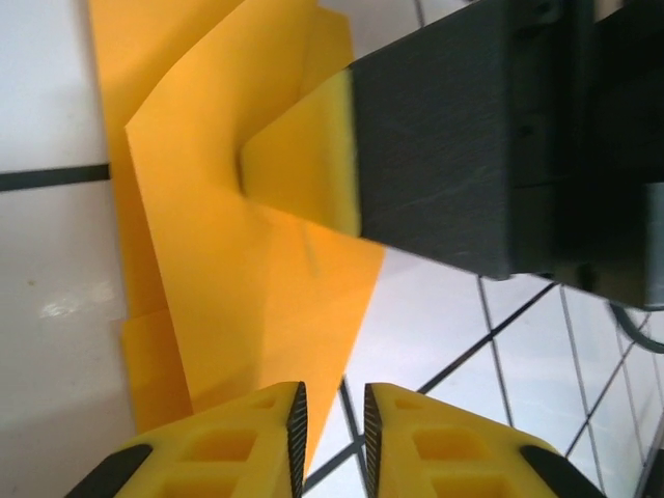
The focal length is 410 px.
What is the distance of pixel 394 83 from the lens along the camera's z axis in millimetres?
83

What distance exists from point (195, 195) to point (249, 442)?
6.2 centimetres

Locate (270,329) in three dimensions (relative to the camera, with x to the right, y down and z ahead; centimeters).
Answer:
(-1.7, 2.3, 11.9)

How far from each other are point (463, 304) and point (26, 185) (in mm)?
168

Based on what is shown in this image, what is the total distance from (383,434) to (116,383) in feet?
0.205

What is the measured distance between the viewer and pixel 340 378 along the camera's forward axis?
0.136 meters

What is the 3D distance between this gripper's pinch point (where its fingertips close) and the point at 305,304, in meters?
0.040

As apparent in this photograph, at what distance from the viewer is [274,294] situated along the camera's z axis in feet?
0.397

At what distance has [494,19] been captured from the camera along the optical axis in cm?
7.9

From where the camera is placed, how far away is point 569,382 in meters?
0.263

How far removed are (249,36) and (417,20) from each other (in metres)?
0.103

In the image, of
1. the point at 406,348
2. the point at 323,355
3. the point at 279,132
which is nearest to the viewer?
the point at 279,132

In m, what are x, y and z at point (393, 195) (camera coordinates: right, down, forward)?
(0.013, -0.012, 0.086)

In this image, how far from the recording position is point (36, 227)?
0.282 ft

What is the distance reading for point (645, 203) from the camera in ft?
0.239

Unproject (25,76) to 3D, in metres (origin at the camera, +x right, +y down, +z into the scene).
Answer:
(-0.065, -0.038, 0.087)

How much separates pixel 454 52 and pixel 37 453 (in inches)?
4.58

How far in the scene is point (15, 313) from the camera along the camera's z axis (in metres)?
0.082

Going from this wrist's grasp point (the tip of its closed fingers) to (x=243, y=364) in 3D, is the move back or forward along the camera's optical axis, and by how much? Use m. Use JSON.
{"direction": "forward", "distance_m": 0.019}

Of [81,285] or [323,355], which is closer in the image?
[81,285]

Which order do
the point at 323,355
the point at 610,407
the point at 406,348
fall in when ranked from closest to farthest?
the point at 323,355
the point at 406,348
the point at 610,407

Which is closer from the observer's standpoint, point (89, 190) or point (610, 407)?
point (89, 190)

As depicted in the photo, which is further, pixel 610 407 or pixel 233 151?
pixel 610 407

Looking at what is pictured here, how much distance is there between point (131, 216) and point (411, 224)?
0.066m

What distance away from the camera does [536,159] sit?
0.090 m

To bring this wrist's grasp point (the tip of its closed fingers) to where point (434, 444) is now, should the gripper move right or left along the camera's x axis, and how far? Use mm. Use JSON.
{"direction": "right", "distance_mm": 17}

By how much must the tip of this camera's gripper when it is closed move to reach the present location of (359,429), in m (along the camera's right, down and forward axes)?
(0.009, 0.027, 0.046)
